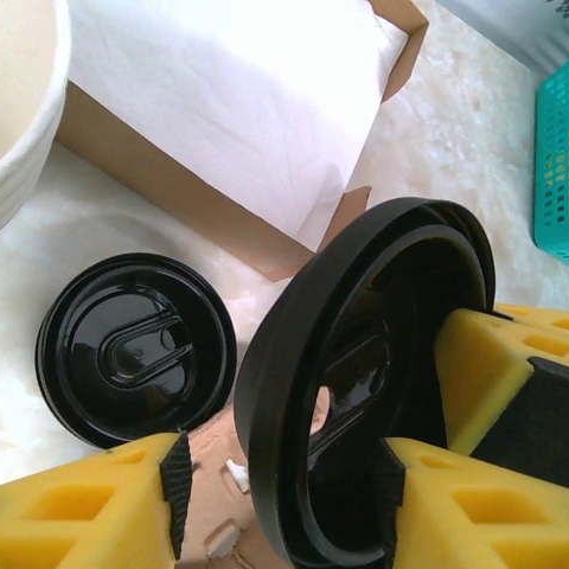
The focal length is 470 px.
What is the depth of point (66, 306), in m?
0.195
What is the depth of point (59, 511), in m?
0.071
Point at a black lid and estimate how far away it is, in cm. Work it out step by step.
Pixel: (136, 349)
Opposite edges: (36, 367), (232, 326)
Apparent size = √((232 - 36)² + (367 - 326)²) = 200 px
True size ≈ 9.0 cm
Distance from the camera = focal length × true size / apparent size = 470 × 9.0 / 200 = 21.1 cm
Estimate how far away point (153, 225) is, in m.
0.255
